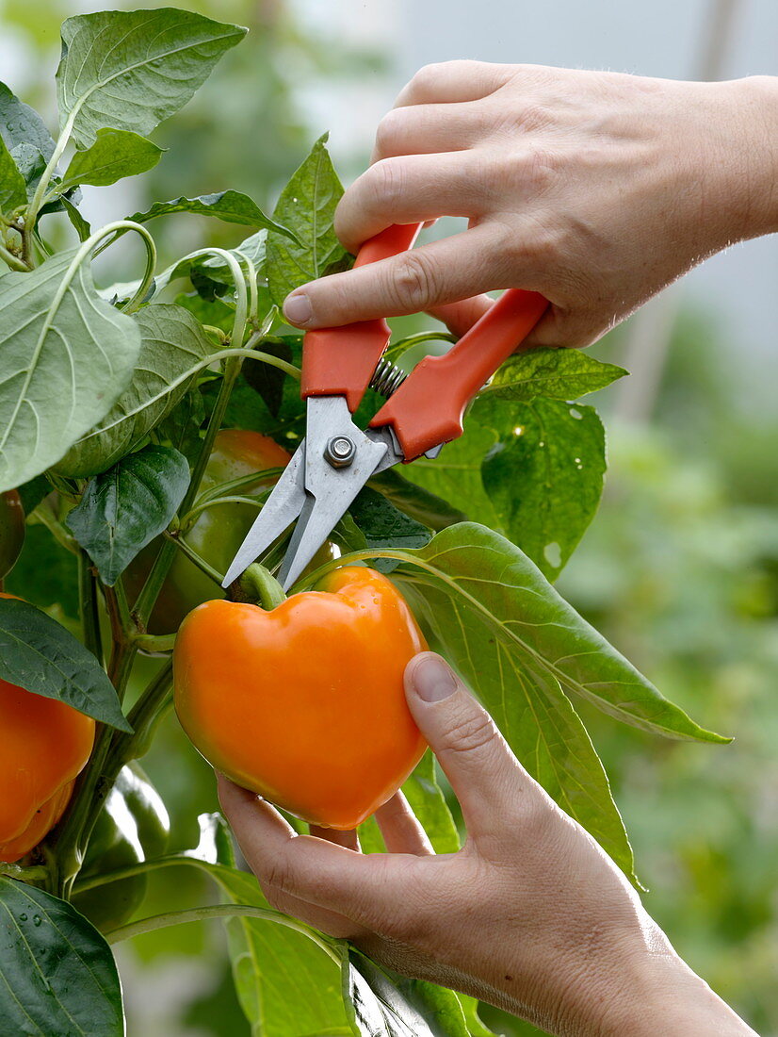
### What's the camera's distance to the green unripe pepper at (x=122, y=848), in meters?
approx. 0.628 meters

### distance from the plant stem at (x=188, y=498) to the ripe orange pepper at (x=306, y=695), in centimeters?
approx. 7.9 centimeters

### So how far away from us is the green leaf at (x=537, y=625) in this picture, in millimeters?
approx. 551 millimeters

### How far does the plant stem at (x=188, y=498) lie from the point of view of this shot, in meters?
approx. 0.569 meters

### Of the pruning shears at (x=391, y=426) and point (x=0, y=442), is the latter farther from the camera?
nope

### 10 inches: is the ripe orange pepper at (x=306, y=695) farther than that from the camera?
yep

